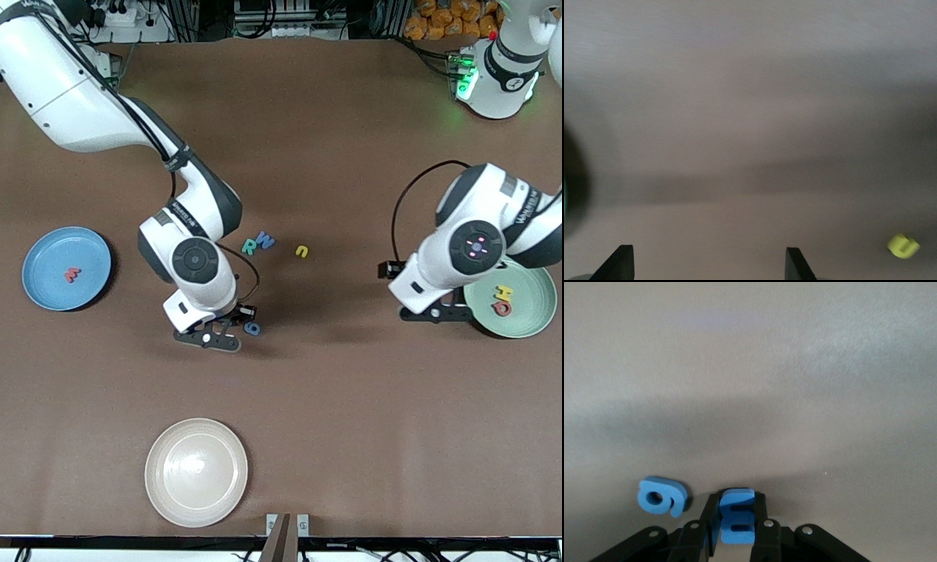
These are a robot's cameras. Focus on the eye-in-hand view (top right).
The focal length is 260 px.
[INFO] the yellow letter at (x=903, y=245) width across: 29 mm.
